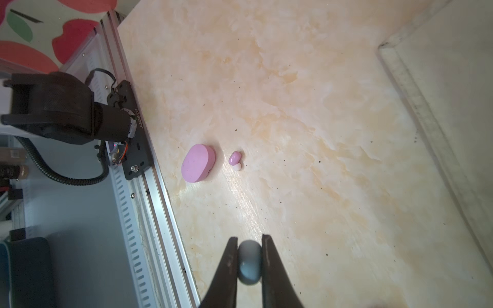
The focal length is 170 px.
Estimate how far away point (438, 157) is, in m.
0.179
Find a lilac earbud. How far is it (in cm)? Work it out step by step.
Pixel: (235, 157)
Endpoints: (235, 151), (235, 170)
Apparent span = 170 - 151 = 19 px
Physical span: about 2.7 cm
Depth = focal length * physical span / apparent span = 170 * 2.7 / 19 = 24.2 cm
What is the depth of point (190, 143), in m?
0.300
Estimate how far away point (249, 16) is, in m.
0.284
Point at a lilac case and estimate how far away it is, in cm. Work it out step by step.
Pixel: (199, 161)
Endpoints: (188, 182), (206, 145)
Apparent span = sqrt((206 - 188)^2 + (182 - 145)^2) = 41 px
Physical span: about 5.9 cm
Depth = focal length * physical span / apparent span = 170 * 5.9 / 41 = 24.5 cm
